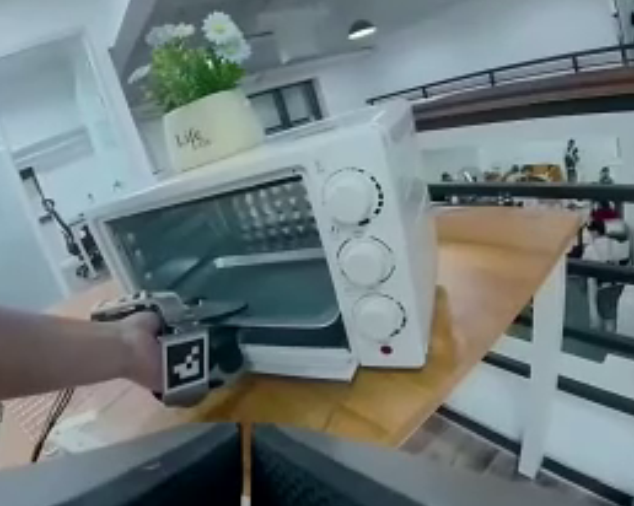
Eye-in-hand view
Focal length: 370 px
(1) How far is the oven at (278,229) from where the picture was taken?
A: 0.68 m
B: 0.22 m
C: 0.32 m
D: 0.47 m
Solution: A
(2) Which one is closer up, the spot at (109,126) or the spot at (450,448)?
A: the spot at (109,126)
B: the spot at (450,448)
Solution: B
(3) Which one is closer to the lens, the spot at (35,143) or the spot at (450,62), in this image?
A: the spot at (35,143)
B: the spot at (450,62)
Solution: A
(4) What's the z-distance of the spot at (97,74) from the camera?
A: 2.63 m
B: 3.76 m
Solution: A
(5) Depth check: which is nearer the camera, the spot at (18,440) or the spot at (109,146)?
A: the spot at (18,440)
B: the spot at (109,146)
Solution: A
